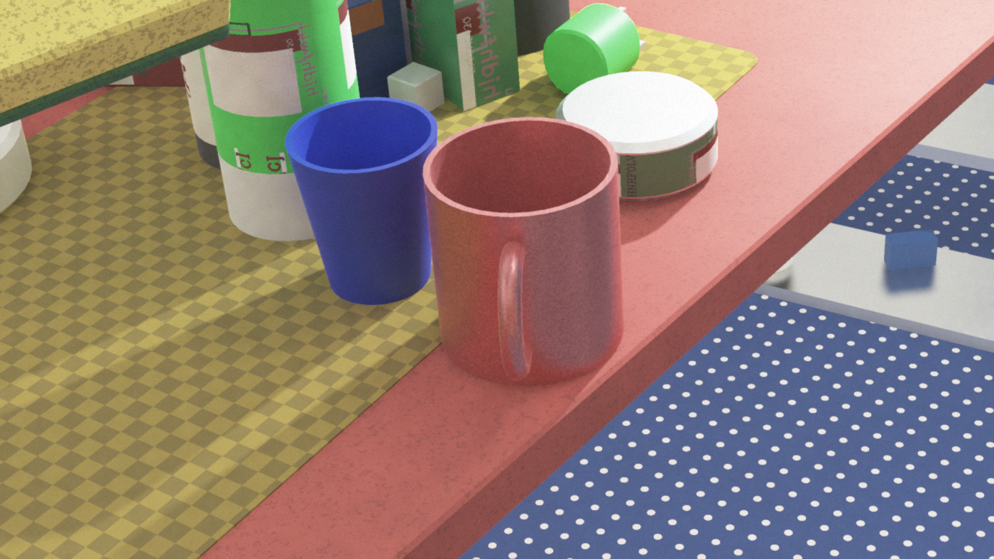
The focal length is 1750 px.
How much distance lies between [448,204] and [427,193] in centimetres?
1.9

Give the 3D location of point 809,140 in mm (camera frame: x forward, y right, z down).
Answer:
(944, 169, -75)

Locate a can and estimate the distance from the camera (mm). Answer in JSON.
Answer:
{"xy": [650, 130], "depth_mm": 893}

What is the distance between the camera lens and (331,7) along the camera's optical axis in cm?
84.2

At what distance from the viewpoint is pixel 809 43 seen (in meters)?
1.037

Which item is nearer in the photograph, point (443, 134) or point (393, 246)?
point (393, 246)

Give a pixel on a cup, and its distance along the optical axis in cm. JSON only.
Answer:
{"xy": [369, 203], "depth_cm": 80.0}

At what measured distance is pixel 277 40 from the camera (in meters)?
0.832

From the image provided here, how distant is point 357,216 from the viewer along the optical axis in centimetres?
80.5

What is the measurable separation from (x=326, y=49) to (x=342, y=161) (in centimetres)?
5.5

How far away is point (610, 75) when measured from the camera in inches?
37.20

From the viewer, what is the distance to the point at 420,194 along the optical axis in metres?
0.813

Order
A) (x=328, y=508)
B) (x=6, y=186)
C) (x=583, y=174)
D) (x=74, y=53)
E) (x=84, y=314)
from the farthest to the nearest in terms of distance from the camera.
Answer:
1. (x=6, y=186)
2. (x=84, y=314)
3. (x=583, y=174)
4. (x=328, y=508)
5. (x=74, y=53)

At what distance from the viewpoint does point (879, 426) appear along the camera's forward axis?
6.661 ft

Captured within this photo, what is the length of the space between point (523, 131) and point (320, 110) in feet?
0.344

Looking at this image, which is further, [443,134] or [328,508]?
[443,134]

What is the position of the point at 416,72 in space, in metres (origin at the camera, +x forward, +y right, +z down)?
(0.992, -0.046, -0.118)

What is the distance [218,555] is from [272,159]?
0.776 feet

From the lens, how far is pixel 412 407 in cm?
77.6
